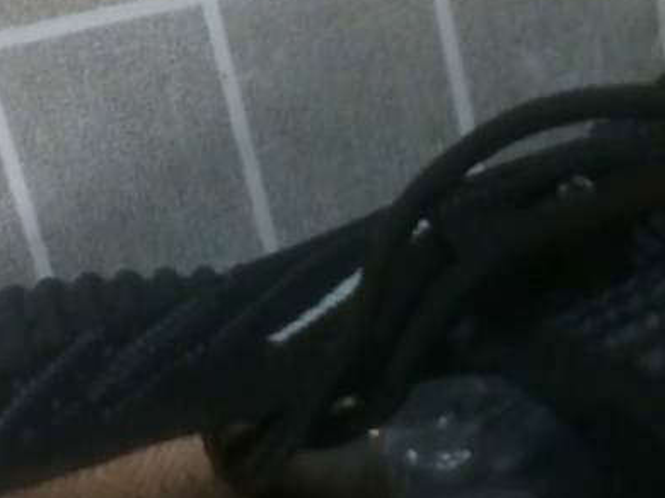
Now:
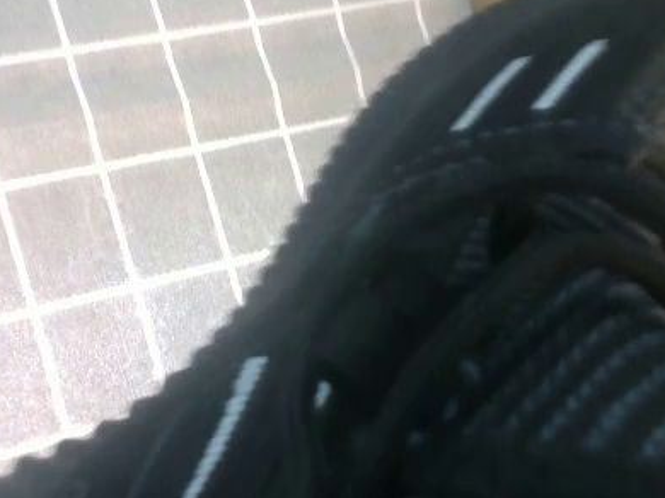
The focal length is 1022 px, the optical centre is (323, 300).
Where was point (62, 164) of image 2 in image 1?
out of view
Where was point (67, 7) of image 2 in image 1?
out of view
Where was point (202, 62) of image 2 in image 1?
out of view
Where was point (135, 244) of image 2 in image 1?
[279, 175]
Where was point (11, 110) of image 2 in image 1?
out of view
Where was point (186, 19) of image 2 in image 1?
out of view
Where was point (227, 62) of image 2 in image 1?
out of view
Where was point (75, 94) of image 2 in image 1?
out of view
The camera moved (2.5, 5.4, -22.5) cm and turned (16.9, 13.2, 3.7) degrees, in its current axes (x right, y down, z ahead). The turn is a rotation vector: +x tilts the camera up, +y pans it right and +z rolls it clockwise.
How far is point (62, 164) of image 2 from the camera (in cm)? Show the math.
Match in image 1: out of view, so can't triangulate
Estimated depth ≈ 39.1 cm
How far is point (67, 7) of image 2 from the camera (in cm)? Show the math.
Match in image 1: out of view, so can't triangulate
Estimated depth ≈ 40.1 cm
